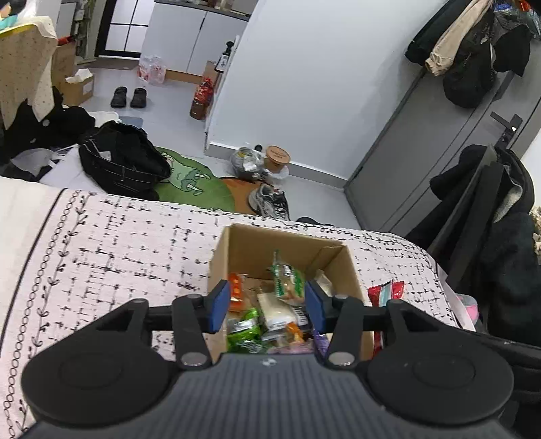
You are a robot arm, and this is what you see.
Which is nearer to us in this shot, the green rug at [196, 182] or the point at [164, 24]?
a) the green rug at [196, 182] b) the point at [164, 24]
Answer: a) the green rug at [196, 182]
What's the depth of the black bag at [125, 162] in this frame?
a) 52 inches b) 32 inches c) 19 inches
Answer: b) 32 inches
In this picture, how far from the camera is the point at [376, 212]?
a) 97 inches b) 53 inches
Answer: b) 53 inches
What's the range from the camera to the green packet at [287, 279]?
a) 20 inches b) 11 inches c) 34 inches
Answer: b) 11 inches
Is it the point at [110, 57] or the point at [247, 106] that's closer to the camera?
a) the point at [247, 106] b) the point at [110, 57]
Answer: a) the point at [247, 106]
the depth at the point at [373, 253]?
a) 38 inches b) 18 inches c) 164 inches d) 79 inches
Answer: b) 18 inches
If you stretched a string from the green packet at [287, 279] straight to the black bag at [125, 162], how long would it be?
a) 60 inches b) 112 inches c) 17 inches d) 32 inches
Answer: d) 32 inches
